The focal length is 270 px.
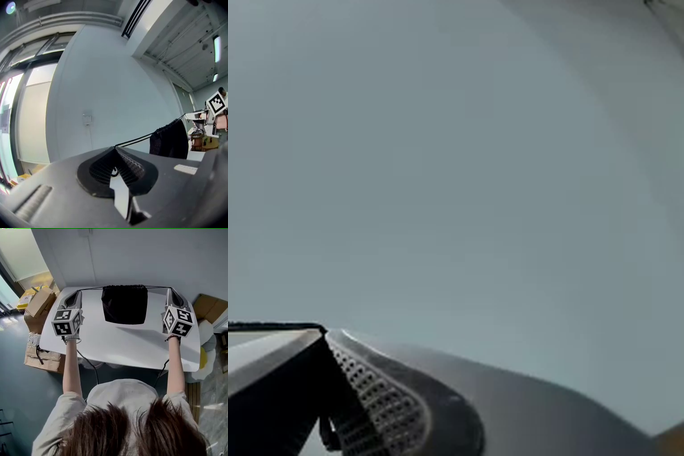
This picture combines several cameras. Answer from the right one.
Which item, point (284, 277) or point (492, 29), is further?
point (492, 29)

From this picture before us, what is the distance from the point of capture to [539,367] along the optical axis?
622 millimetres

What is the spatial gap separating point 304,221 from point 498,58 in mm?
743

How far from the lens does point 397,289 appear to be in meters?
0.574

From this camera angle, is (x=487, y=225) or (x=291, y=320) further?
(x=487, y=225)

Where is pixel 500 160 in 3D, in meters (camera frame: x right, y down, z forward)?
(0.113, -0.162, 0.703)

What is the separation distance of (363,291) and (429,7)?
93.6 centimetres

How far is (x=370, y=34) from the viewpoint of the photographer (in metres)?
0.713

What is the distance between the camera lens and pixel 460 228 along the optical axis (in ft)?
2.093

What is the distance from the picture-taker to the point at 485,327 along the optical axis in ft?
1.994

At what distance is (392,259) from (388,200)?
136 mm

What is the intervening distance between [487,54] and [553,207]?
485 mm

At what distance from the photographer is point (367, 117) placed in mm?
642

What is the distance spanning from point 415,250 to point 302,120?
449 millimetres

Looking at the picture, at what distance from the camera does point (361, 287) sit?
21.79 inches

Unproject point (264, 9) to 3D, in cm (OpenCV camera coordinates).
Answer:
(-63.3, -85.7, 65.4)

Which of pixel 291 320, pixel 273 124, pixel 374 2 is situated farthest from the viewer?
pixel 374 2

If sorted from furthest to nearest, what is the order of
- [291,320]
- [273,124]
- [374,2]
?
[374,2]
[273,124]
[291,320]

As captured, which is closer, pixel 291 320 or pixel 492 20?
pixel 291 320

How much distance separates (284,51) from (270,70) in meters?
0.094

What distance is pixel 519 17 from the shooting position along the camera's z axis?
0.878 m

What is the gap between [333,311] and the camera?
0.527m

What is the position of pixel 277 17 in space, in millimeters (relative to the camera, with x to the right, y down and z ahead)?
(-564, -787, 657)
